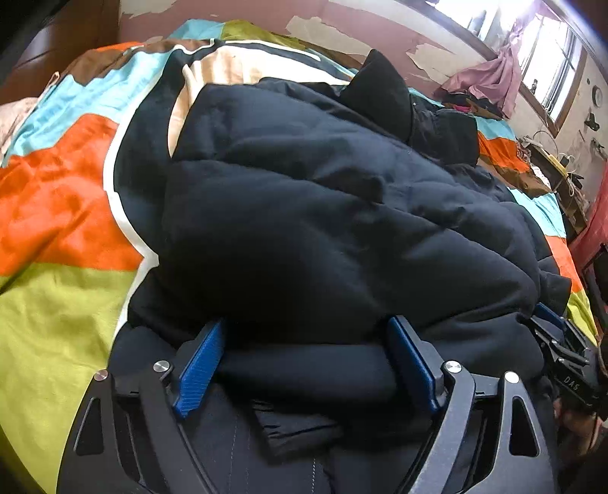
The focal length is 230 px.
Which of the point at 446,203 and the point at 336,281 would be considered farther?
the point at 446,203

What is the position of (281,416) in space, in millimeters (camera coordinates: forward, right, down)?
(93, -11, 78)

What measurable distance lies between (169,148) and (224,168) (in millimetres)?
106

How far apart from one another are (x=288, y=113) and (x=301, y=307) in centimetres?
12.9

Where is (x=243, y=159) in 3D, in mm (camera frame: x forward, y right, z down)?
(116, -33, -52)

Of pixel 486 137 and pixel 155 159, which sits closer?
pixel 155 159

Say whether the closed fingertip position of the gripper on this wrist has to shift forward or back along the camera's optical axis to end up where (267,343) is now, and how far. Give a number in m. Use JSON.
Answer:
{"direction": "back", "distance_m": 0.022}

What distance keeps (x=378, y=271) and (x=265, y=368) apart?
0.237 feet

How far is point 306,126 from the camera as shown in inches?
5.44

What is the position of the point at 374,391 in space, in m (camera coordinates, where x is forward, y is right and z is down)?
(0.089, 0.032, 0.062)

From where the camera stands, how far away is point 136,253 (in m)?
0.126

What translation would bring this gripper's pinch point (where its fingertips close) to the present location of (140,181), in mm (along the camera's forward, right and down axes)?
(20, -136, -96)

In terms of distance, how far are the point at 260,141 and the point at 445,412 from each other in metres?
0.147

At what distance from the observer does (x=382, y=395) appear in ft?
0.290

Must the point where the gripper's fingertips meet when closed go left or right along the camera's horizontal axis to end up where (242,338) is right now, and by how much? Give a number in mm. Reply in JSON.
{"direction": "left", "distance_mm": 32}

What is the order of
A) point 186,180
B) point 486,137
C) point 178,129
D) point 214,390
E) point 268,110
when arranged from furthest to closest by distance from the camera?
point 486,137 > point 178,129 > point 268,110 > point 186,180 > point 214,390

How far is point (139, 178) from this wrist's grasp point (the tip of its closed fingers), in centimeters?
17.2

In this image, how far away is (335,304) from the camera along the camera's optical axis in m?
0.103

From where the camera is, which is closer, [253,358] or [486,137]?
[253,358]

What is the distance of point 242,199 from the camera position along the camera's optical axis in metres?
0.100

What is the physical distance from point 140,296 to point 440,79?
1.299 m

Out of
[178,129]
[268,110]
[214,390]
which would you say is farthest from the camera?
[178,129]

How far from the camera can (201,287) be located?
10.5cm

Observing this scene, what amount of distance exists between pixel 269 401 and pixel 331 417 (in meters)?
0.032

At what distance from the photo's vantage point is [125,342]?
91 mm

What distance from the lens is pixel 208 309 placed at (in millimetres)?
110

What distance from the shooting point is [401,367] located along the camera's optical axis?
0.091 m
